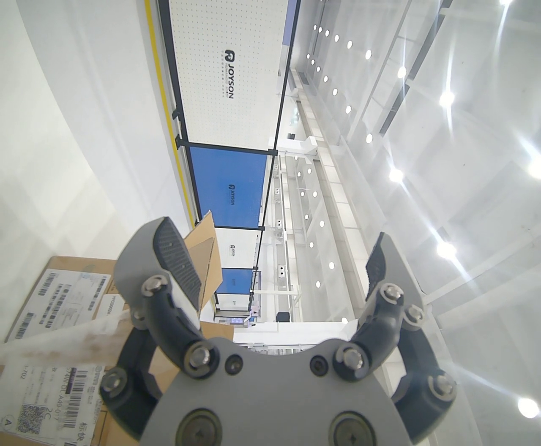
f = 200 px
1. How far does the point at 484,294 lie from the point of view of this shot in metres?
3.25 m or so.
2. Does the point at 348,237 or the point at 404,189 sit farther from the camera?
The point at 348,237, it's more distant.
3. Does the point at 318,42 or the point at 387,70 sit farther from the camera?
That's the point at 318,42.
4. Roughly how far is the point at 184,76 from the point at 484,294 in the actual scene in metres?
roughly 5.39 m
